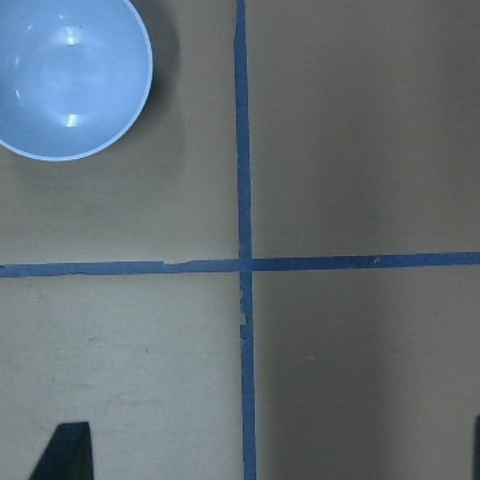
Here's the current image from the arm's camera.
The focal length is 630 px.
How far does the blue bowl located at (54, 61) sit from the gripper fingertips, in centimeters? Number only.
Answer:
39.4
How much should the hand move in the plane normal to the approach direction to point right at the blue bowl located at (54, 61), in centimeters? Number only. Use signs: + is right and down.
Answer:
[-15.1, -13.4]
